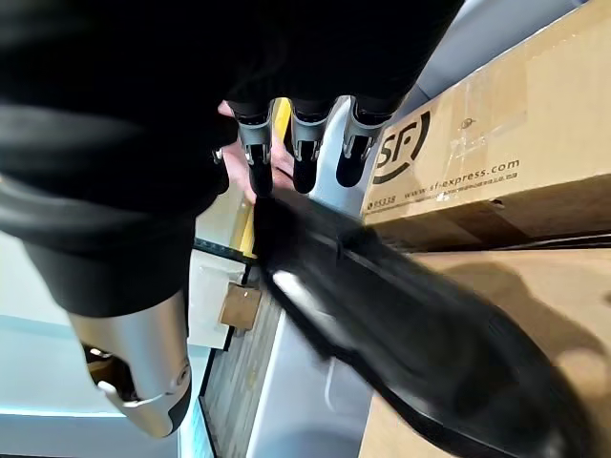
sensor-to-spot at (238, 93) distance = 0.078 m
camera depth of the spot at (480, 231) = 0.265 m
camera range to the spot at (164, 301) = 0.076 m
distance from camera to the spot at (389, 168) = 0.334 m
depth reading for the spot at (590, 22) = 0.184 m
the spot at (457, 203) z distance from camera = 0.241 m
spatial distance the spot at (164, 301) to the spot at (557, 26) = 0.297 m
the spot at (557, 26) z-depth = 0.204 m
